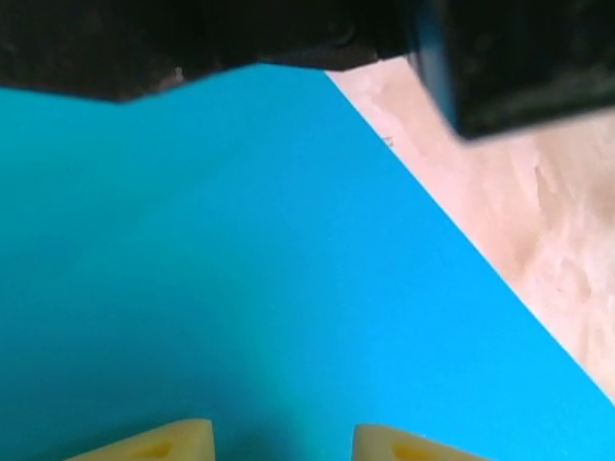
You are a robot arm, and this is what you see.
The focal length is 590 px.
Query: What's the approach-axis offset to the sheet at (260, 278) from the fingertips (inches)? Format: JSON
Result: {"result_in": 1.1}
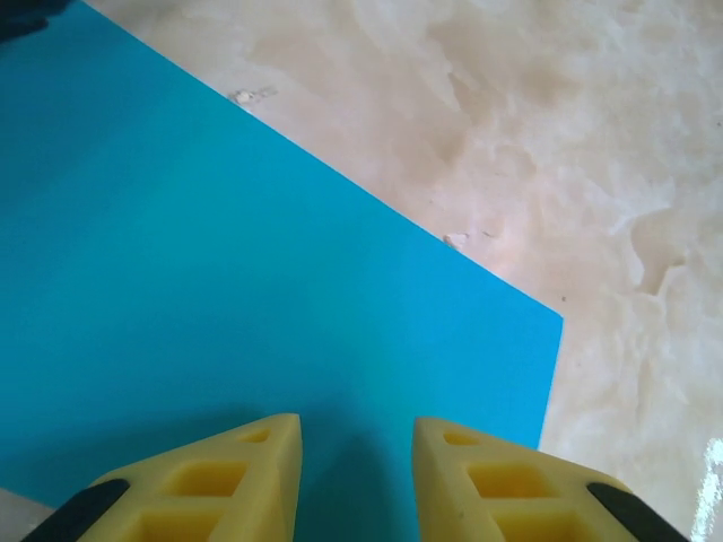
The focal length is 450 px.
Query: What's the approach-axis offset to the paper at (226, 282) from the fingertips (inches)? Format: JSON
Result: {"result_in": 1.0}
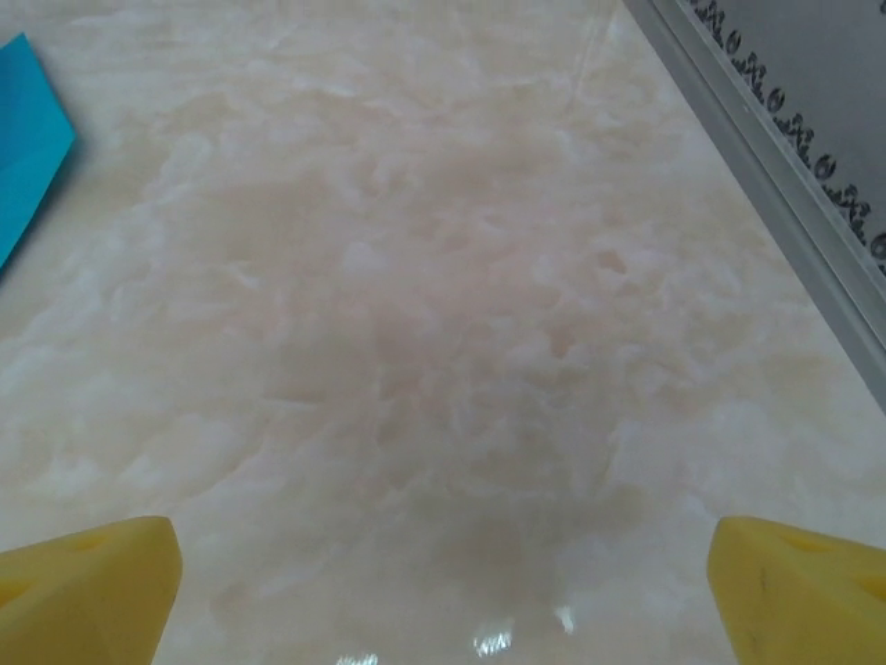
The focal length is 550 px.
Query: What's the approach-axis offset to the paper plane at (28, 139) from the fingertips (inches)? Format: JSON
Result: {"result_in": 7.5}
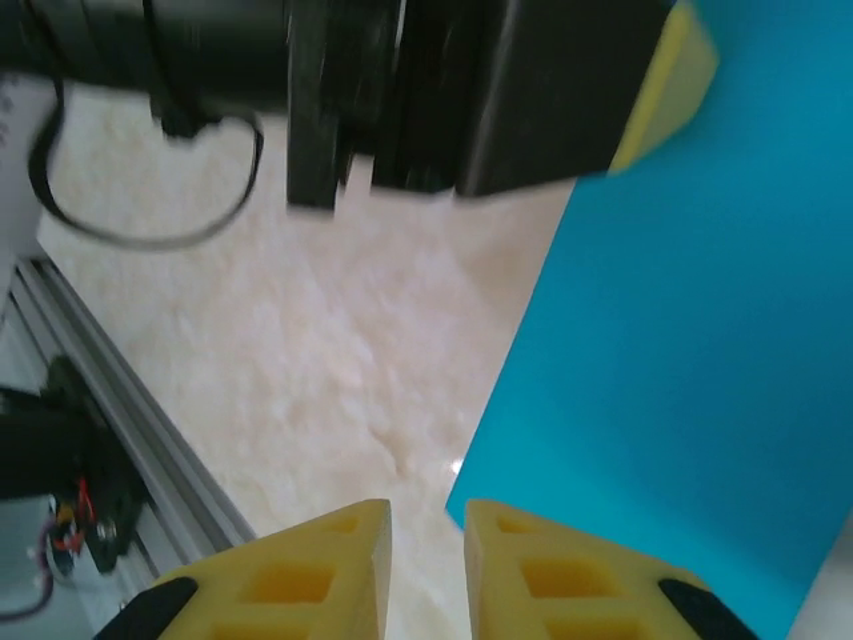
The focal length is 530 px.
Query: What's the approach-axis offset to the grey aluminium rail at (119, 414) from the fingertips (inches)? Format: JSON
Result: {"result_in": 9.0}
